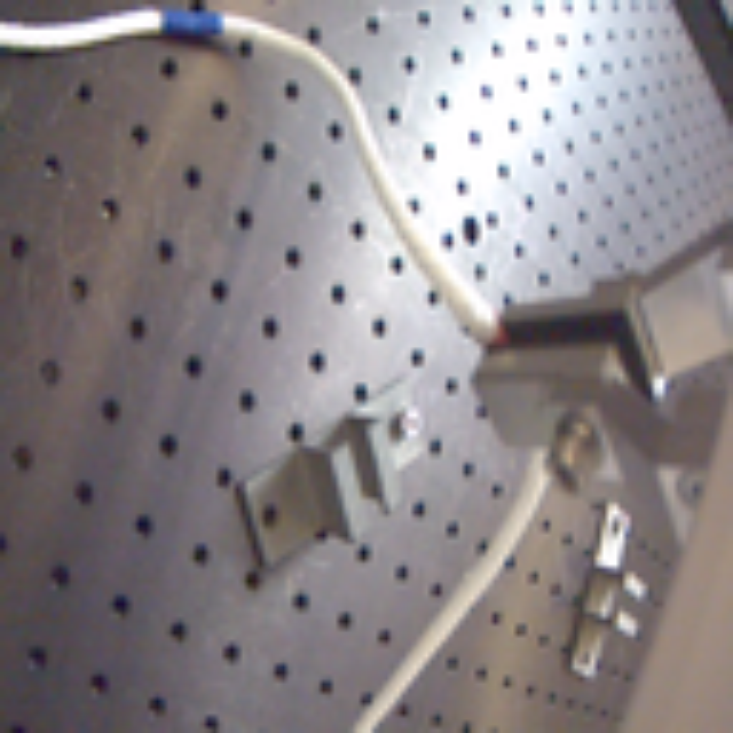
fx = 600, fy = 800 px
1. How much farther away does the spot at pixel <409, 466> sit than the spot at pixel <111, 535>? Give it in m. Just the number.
0.081
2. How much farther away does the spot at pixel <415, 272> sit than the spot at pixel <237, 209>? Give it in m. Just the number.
0.053
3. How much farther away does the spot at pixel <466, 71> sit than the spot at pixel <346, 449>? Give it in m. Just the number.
0.075
